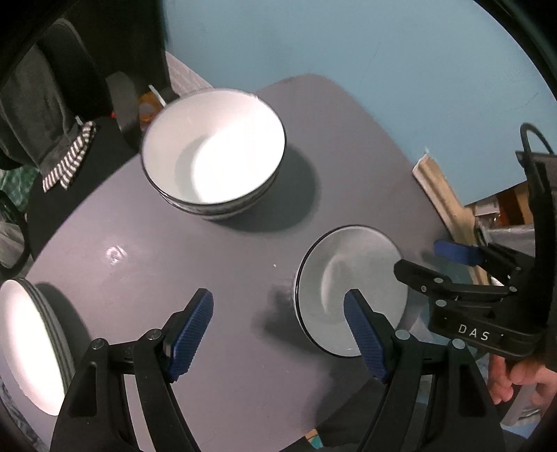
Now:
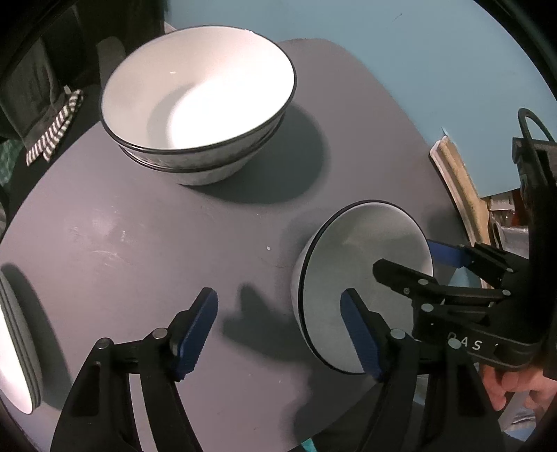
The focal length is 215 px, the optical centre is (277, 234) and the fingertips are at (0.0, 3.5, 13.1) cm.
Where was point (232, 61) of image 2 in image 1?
[236, 117]
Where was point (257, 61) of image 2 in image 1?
[255, 119]
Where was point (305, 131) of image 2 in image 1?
[299, 168]
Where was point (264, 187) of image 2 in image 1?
[269, 218]
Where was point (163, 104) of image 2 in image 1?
[184, 154]
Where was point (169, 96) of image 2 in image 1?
[188, 147]
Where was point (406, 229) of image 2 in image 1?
[382, 245]
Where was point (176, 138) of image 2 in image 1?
[198, 184]
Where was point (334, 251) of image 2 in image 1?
[326, 266]
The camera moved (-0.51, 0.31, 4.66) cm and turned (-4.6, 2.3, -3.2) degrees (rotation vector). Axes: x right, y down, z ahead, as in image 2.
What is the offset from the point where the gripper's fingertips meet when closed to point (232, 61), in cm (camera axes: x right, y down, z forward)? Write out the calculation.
In image 1: (236, 117)
Lens distortion: too large to triangulate
Depth ~ 11.6 cm
Right of the camera ~ -3.3 cm
Down from the camera ~ -12.6 cm
From the fingertips = (right, down, depth) - fingertips = (-3.3, -12.6, 11.6) - (0.0, 3.5, 13.1) = (-3.3, -16.1, -1.5) cm
Is that point where the fingertips would close? no
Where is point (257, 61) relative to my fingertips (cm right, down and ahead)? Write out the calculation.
In image 1: (255, 119)
Lens distortion: too large to triangulate
Depth ~ 11.1 cm
Right of the camera ~ -1.4 cm
Down from the camera ~ -11.8 cm
From the fingertips = (right, down, depth) - fingertips = (-1.4, -11.8, 11.1) - (0.0, 3.5, 13.1) = (-1.4, -15.3, -2.0) cm
Is that point where the fingertips would close? no
